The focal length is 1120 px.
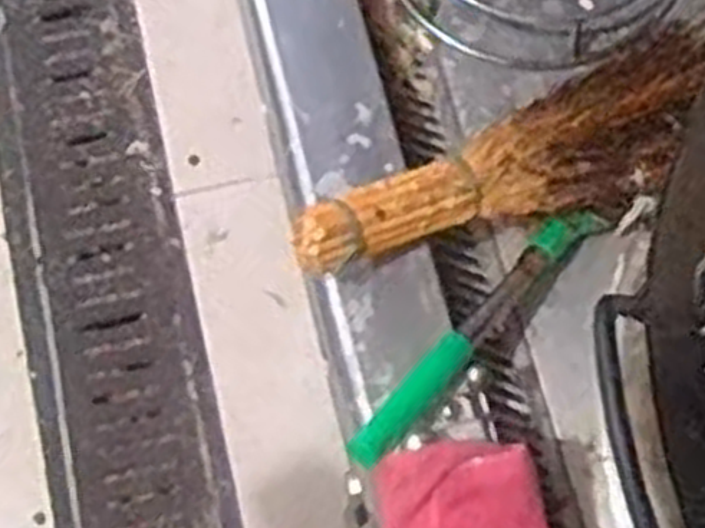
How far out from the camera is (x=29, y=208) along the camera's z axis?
167.2 centimetres

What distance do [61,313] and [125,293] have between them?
0.321 feet

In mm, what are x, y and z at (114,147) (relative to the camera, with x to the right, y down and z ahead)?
(-366, -180, 1712)

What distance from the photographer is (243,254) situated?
166.2 centimetres

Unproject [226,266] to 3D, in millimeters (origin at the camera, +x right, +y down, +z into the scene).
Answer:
(-187, 3, 1657)

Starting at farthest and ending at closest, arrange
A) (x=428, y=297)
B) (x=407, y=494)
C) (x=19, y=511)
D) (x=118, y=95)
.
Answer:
(x=118, y=95) → (x=19, y=511) → (x=428, y=297) → (x=407, y=494)

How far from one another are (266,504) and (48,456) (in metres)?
0.316

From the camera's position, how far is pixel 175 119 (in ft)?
5.649

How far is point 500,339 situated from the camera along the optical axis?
82.9 centimetres

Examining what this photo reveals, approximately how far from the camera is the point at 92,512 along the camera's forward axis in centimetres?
155.2

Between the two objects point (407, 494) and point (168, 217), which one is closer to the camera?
point (407, 494)

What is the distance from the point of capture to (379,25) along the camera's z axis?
910mm

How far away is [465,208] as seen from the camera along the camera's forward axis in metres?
0.778

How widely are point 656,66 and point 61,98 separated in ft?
3.648

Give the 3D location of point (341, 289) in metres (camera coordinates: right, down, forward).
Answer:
(-0.008, 0.017, 0.770)

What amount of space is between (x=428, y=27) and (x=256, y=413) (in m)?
0.849

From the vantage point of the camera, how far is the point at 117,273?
165.7 centimetres

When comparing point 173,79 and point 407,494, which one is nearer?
point 407,494

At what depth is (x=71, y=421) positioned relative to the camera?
5.236 ft

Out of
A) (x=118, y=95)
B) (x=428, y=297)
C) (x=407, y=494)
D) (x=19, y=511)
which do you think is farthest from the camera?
(x=118, y=95)

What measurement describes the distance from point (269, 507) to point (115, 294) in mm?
381

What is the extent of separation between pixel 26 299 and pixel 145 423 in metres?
0.260

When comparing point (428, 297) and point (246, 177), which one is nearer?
point (428, 297)
